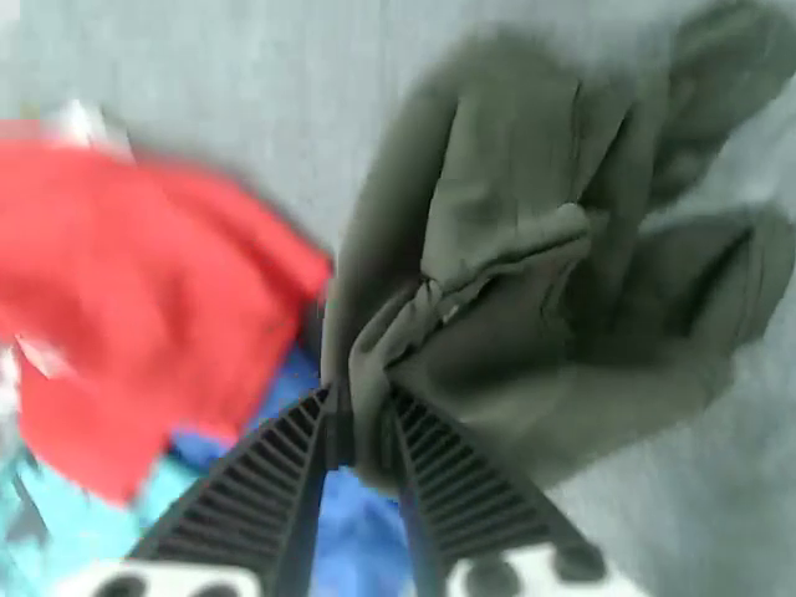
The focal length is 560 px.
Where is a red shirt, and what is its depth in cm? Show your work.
Pixel: (137, 285)
Edges: (81, 486), (175, 163)
Span in the image = sqrt((175 - 81)^2 + (486 - 163)^2) = 336 px
Physical span ≈ 15.6 cm
Distance = focal length * physical span / span in the image = 560 * 15.6 / 336 = 26.0 cm
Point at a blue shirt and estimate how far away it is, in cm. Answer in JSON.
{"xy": [203, 449], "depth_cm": 24.2}
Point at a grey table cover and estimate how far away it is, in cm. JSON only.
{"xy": [224, 88], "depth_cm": 30.6}
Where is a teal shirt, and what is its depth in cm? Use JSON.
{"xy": [36, 524], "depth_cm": 26.1}
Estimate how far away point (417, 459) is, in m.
0.103
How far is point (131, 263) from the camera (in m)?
0.254
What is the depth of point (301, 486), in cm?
9.4
